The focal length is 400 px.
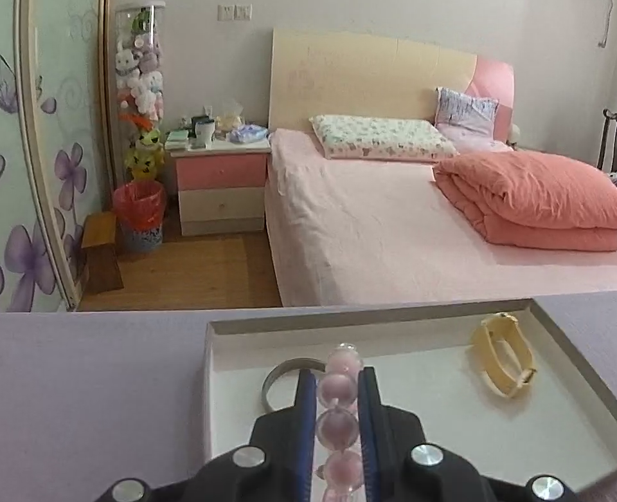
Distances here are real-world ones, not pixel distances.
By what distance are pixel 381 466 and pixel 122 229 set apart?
1.883 meters

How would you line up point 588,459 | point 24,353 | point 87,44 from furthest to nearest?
point 87,44 → point 24,353 → point 588,459

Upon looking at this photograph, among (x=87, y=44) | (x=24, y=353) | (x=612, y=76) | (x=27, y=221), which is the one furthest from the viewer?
(x=612, y=76)

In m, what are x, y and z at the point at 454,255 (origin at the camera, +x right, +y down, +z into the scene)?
(0.426, 0.010, 1.107)

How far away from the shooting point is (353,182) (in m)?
1.501

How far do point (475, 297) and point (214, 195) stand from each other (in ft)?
4.403

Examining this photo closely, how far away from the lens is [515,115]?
228.8 cm

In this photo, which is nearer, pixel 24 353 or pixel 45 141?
pixel 24 353

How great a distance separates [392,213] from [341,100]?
3.256 ft

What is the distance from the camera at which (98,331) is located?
33.6 centimetres

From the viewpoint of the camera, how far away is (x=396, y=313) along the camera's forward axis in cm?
34.6

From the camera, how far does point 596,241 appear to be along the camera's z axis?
1177mm

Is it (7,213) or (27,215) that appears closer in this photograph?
(7,213)

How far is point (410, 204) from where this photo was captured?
138.2 cm

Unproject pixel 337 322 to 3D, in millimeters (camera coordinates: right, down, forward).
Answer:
(25, 62, 337)

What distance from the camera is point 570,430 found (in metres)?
0.258

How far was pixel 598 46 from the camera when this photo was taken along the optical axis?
207.4 cm

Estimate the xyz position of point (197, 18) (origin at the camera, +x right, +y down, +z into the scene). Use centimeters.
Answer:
(-58.4, -120.0, 172.4)

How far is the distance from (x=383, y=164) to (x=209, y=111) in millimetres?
975

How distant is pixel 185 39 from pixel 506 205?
5.601 feet

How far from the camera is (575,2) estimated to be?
6.208ft

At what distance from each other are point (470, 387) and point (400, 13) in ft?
7.108

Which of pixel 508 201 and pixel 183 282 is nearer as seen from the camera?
pixel 508 201
